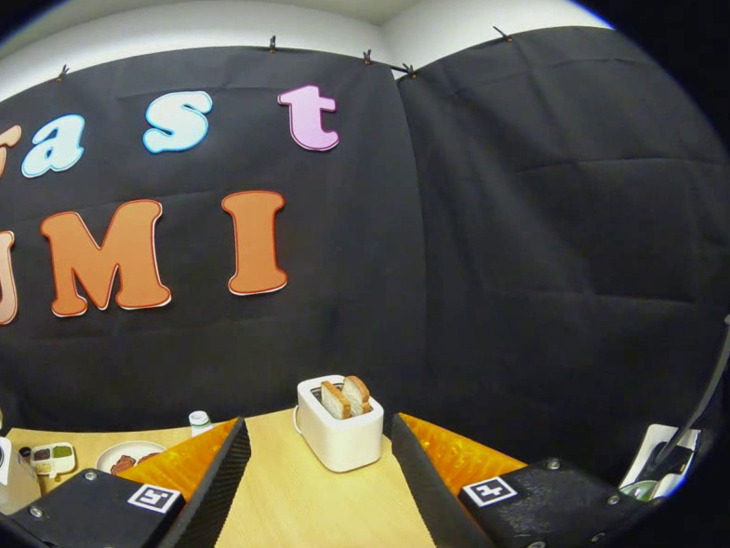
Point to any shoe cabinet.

I'd need a view that shows the shoe cabinet, and this one doesn't.

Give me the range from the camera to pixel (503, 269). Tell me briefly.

Somewhere near 81.7 cm.

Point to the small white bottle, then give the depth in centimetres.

(198, 421), 38.9 cm

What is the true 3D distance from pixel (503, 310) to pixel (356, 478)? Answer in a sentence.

That's roughly 64.3 cm.

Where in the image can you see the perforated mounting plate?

The camera can't see the perforated mounting plate from here.

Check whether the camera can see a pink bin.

No

